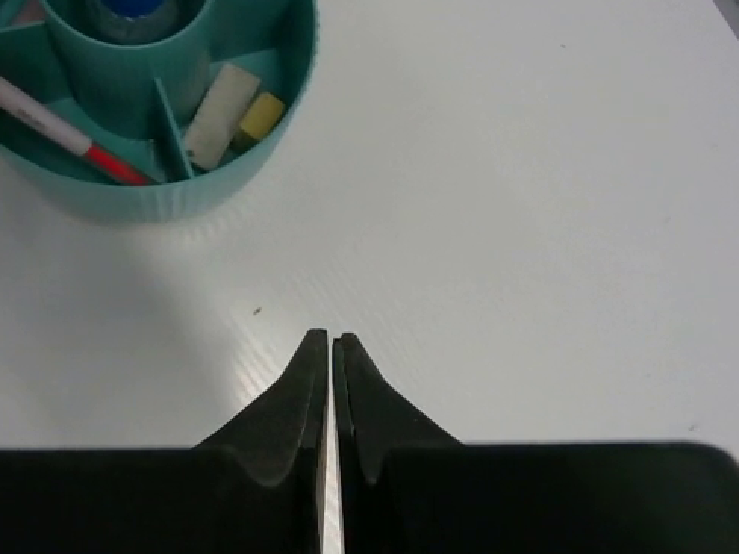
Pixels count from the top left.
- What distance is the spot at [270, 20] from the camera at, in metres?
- ~0.277 metres
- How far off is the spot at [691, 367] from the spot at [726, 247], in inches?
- ~3.5 inches
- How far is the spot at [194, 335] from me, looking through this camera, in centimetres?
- ~30.4 centimetres
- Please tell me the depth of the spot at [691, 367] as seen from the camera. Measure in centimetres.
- ~39.6 centimetres
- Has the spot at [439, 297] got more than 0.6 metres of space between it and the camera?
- No
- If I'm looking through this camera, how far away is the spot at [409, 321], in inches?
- ~13.4 inches
